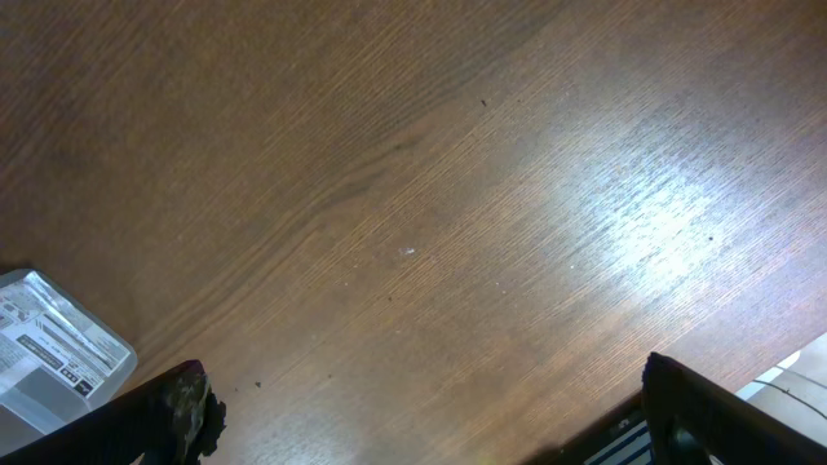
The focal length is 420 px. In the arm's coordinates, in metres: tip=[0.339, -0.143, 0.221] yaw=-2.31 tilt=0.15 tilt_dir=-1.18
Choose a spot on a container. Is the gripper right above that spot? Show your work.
Container: at (67, 361)
Going straight down, the gripper lands at: (391, 190)
Offset right in the image ≈ -0.219 m
Offset up in the image ≈ -0.104 m
Image right, in the arm's axes = (cos(yaw), sin(yaw)) = (cos(-2.31), sin(-2.31)) = (-0.674, -0.739)
Image up, in the arm's axes = (-sin(yaw), cos(yaw)) = (0.739, -0.674)
Move = offset right × image right + offset up × image up = -0.219 × (-0.674, -0.739) + (-0.104) × (0.739, -0.674) = (0.071, 0.232) m
New position = tip + move = (0.339, -0.143) + (0.071, 0.232) = (0.410, 0.089) m
Distance to move = √(0.071² + 0.232²) = 0.243 m
Lined up (within 0.02 m)? 0.243 ≥ 0.02, so no
